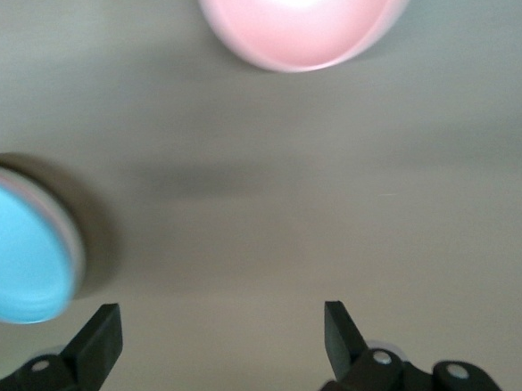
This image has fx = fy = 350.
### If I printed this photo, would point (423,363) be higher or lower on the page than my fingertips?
Lower

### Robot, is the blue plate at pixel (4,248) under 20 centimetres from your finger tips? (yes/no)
No

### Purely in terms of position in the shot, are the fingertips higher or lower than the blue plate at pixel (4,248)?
Lower

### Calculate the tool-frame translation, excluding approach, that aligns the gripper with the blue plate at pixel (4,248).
26.6 centimetres to the left; 4.4 centimetres down

